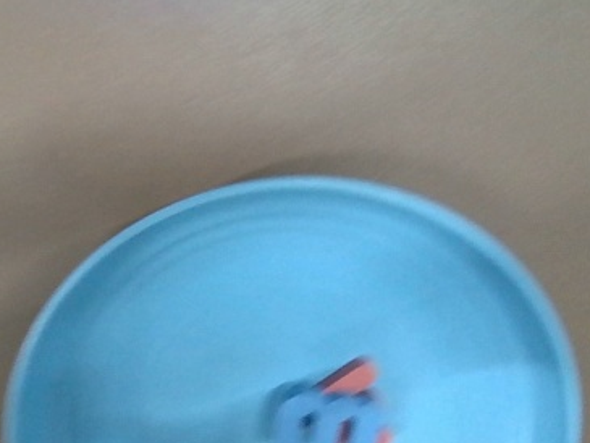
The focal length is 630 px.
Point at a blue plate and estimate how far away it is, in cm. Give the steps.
Pixel: (244, 290)
Edge pixels: (22, 351), (579, 417)
Apparent span = √((579 - 22)² + (417 - 351)²) = 561 px
Physical span ≈ 18.8 cm
Distance from the camera = focal length · physical span / apparent span = 630 · 18.8 / 561 = 21.1 cm
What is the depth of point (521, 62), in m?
0.200
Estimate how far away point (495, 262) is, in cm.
19.9
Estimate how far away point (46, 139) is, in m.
0.207
